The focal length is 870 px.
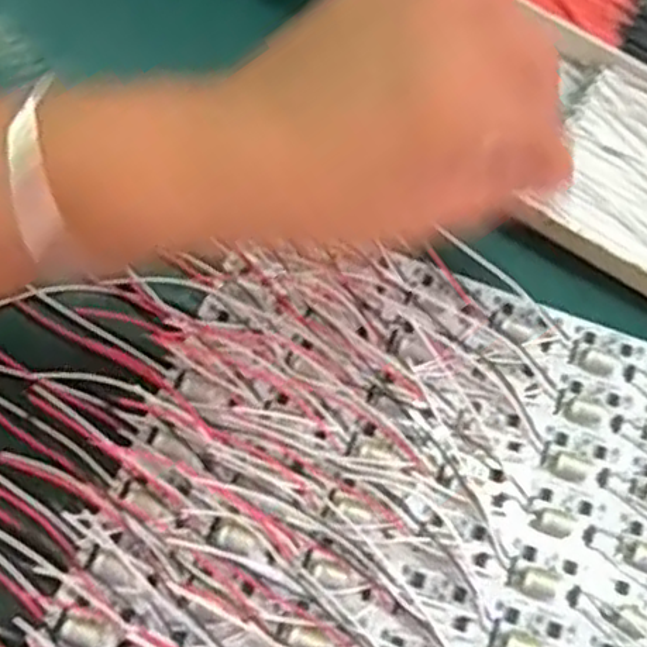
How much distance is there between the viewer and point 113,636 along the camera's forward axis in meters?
0.301

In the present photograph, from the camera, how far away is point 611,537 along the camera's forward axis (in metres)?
0.313

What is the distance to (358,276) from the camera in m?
0.347

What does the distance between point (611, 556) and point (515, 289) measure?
0.110 m

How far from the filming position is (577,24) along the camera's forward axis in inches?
14.98

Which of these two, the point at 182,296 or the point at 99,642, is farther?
the point at 182,296

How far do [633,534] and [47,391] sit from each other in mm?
221

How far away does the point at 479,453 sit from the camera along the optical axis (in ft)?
1.069

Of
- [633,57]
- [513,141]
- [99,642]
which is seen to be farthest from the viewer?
[633,57]

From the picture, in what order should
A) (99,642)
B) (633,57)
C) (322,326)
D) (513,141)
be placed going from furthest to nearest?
1. (633,57)
2. (322,326)
3. (99,642)
4. (513,141)

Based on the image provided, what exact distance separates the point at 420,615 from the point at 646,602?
0.082 metres

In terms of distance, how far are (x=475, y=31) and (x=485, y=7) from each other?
1.1 centimetres

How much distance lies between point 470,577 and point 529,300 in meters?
0.112

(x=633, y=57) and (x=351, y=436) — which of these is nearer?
(x=351, y=436)

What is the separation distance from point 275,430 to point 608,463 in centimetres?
12.6

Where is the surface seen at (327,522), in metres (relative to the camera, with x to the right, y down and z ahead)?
(0.002, 0.070, 0.313)

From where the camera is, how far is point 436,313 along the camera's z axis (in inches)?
13.54

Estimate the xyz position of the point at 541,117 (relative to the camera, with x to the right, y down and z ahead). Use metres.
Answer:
(0.068, -0.064, 0.262)

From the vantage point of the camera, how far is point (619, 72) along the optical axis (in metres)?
0.378

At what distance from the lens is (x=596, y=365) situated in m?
0.334

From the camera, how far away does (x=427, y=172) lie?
9.91 inches

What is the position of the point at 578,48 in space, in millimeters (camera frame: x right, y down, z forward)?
(115, -124, 381)

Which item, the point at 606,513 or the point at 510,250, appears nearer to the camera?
the point at 606,513
